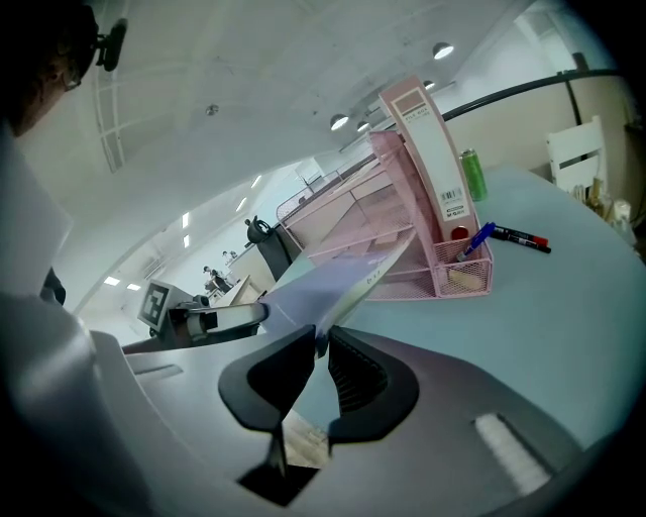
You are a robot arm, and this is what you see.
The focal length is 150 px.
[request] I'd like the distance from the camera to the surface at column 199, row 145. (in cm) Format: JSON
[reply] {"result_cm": 183.0}
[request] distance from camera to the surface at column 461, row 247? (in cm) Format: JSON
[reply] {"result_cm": 20.3}
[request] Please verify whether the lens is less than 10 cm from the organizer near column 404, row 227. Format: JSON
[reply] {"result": false}
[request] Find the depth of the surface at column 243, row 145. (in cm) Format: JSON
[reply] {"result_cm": 248.5}
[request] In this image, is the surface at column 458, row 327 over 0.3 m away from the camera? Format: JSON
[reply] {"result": false}
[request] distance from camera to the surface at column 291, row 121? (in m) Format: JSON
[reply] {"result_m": 3.124}
